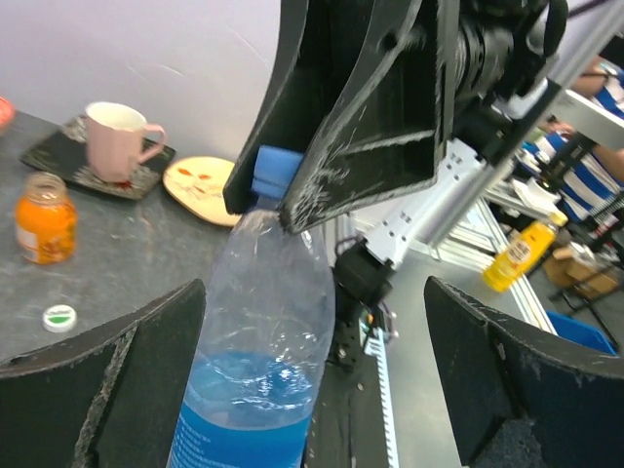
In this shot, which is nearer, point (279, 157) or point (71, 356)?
point (71, 356)

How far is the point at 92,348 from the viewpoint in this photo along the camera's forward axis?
0.259 feet

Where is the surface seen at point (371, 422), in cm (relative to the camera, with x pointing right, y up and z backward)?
(7.3, -25.3, -51.3)

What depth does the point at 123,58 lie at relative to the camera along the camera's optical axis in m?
0.685

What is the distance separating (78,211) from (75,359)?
609 mm

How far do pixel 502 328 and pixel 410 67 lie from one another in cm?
11.9

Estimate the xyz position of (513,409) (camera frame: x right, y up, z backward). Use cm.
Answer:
(4.3, -3.8, -8.3)

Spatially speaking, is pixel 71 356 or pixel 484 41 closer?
pixel 71 356

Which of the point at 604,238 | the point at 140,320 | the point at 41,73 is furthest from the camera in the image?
the point at 604,238

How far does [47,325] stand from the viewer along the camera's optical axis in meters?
0.437

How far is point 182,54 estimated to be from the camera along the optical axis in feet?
2.233

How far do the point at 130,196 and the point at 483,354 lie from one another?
0.639 m

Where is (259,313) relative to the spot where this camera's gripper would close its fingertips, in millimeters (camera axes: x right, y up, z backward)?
(-22, -13, -4)

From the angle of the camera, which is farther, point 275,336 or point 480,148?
point 480,148

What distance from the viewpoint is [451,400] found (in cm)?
11.8

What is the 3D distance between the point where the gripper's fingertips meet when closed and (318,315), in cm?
2.2

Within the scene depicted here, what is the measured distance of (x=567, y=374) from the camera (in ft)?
0.212

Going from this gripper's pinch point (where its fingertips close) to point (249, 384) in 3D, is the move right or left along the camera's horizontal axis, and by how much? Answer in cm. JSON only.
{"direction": "left", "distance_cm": 2.6}

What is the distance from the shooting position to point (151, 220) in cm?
63.0

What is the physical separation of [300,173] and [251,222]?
30 millimetres

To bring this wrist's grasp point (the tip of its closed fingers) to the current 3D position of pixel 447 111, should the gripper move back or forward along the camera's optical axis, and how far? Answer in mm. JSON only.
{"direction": "forward", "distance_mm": 25}

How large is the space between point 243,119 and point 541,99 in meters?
0.517

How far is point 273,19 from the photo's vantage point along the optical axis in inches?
25.41

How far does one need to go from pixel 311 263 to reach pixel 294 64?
0.303ft

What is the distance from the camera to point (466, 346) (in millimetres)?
108

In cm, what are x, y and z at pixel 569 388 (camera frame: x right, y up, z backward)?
(4.3, -2.6, -6.4)

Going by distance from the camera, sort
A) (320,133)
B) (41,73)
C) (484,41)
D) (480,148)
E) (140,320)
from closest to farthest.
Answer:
1. (140,320)
2. (320,133)
3. (484,41)
4. (480,148)
5. (41,73)
